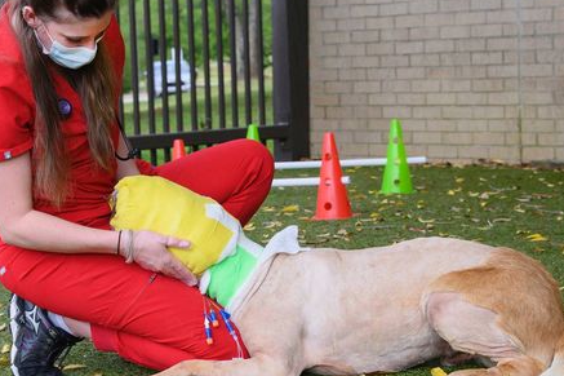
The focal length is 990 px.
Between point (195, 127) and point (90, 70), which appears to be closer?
point (90, 70)

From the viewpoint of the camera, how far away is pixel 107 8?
3209 mm

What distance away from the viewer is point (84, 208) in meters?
3.51

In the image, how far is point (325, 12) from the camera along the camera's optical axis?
10449 mm

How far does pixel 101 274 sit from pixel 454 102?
279 inches

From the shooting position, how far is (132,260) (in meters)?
3.35

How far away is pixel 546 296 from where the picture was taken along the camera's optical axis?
3.17 meters

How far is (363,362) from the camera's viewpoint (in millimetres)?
3283

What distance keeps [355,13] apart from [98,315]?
741 centimetres

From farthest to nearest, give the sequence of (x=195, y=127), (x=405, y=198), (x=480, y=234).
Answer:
(x=195, y=127), (x=405, y=198), (x=480, y=234)

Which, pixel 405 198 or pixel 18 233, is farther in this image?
pixel 405 198

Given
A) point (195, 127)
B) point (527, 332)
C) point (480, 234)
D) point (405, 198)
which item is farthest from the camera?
point (195, 127)

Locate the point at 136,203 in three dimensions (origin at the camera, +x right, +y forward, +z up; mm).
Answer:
(-487, 3309, -52)

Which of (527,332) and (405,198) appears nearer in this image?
(527,332)

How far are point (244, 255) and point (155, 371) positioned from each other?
566mm

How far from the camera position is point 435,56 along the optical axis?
9992 millimetres

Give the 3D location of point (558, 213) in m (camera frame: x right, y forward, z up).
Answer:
(1.83, 6.60, -0.17)

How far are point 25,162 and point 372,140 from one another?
24.2 ft

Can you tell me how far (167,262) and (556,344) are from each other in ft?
4.21

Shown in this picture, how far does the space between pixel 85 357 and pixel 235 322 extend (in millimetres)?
812

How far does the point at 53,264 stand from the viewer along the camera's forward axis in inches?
133

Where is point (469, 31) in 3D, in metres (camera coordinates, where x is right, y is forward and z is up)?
(1.85, 9.82, 1.54)

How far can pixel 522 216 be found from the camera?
21.6 feet
